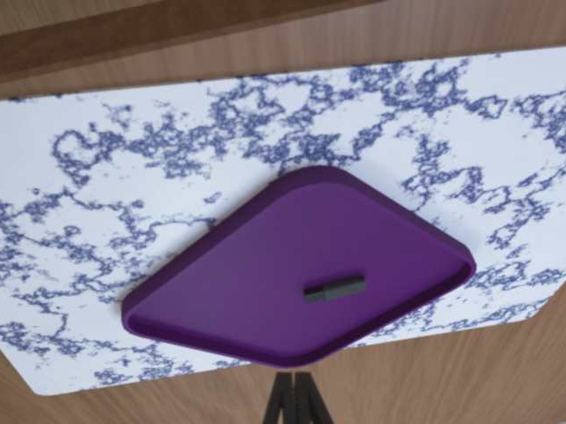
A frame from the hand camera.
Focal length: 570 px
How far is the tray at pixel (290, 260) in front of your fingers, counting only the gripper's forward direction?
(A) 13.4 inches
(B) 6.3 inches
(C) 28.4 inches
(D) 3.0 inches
(B)
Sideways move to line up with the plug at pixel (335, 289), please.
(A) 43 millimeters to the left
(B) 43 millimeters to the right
(B)
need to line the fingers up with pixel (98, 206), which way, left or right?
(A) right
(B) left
(B)
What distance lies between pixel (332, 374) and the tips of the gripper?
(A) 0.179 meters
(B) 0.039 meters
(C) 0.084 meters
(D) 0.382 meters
(D)
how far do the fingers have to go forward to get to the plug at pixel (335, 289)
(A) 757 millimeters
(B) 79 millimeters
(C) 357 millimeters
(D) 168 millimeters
(D)
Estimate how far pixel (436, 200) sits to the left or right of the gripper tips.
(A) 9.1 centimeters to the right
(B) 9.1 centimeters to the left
(A)
